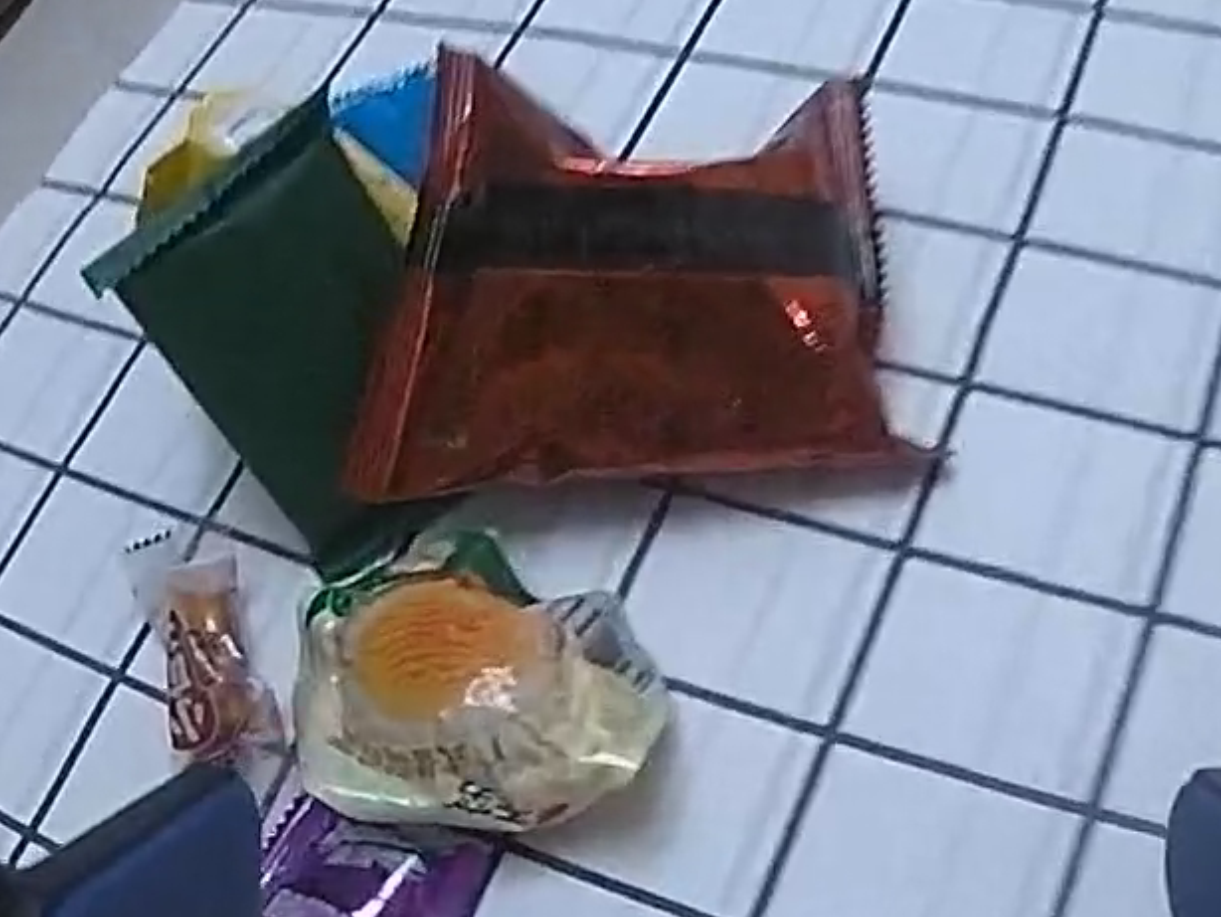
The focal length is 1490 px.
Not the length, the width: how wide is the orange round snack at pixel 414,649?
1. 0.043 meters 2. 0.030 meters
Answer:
2.
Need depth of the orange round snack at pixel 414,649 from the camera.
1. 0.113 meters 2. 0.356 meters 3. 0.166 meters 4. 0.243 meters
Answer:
4.
